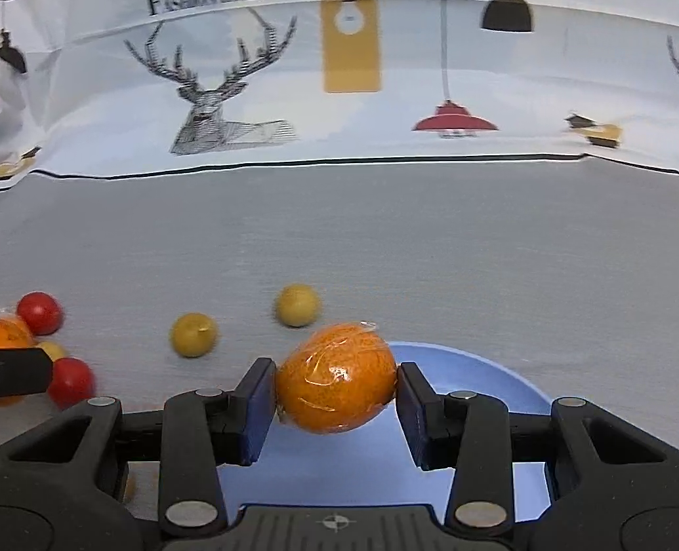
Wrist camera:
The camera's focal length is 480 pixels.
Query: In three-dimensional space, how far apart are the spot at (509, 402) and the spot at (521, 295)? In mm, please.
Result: approx 94 millimetres
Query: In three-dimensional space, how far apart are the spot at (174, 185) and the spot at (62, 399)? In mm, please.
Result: approx 224 millimetres
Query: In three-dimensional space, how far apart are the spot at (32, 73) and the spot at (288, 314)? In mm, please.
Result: approx 472 millimetres
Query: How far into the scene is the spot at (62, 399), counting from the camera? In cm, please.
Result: The depth is 25 centimetres.
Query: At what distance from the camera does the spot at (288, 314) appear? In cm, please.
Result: Maybe 30 centimetres.
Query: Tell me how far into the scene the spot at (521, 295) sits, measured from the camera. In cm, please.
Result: Roughly 31 centimetres.
